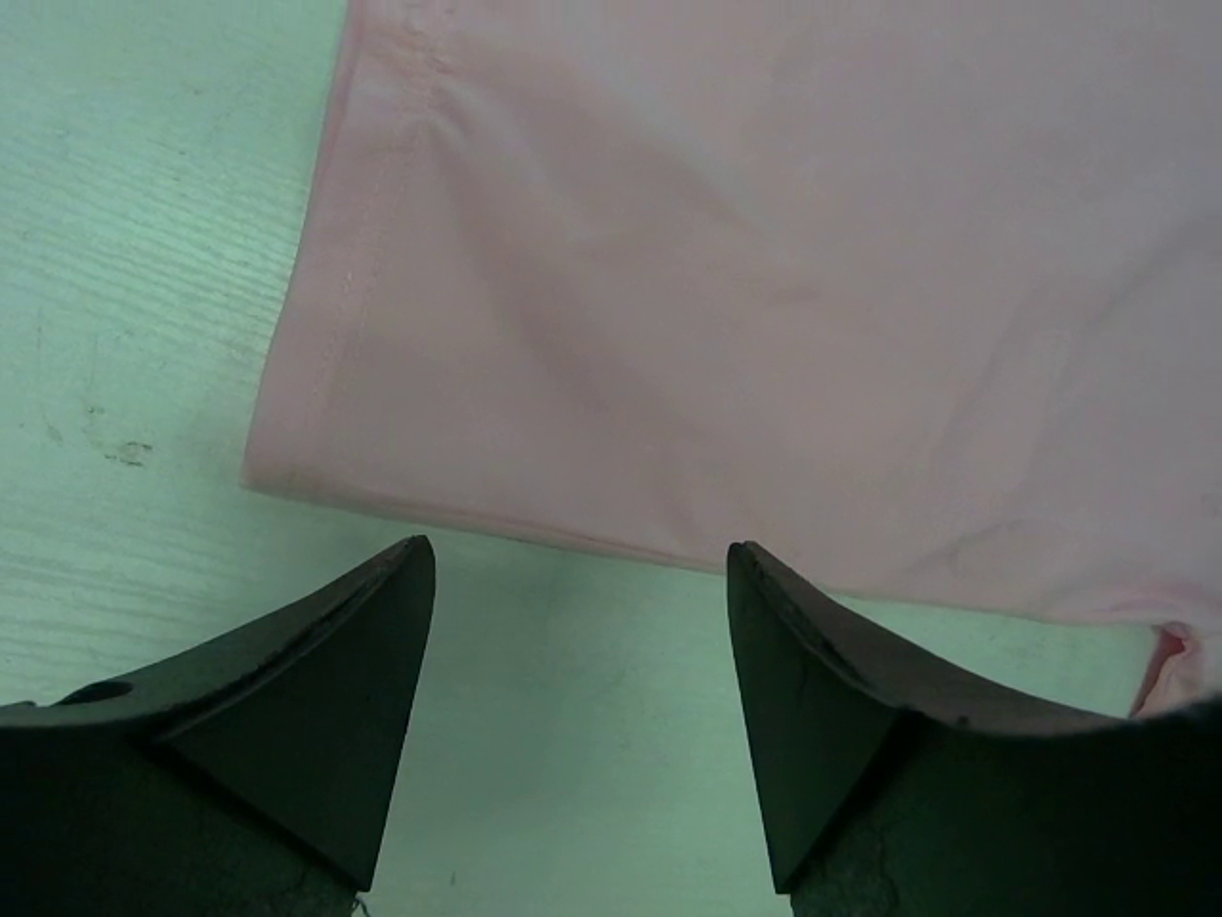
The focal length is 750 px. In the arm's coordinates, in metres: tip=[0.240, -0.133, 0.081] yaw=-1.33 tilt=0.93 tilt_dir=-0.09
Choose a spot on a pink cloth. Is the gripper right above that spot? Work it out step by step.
Pink cloth: at (842, 285)
Spot straight below the gripper: (498, 523)
Error right in the image ≈ 0.114 m
Error up in the image ≈ 0.076 m
Image right, in the arm's axes = (cos(yaw), sin(yaw)) = (cos(-1.33), sin(-1.33)) = (0.238, -0.971)
Image up, in the arm's axes = (-sin(yaw), cos(yaw)) = (0.971, 0.238)
Move = error right × image right + error up × image up = 0.114 × (0.238, -0.971) + 0.076 × (0.971, 0.238) = (0.101, -0.093) m
Target = tip + move = (0.240, -0.133) + (0.101, -0.093) = (0.341, -0.226) m
Length of the move = √(0.101² + (-0.093)²) = 0.137 m
Lined up (within 0.02 m)? 0.137 ≥ 0.02, so no
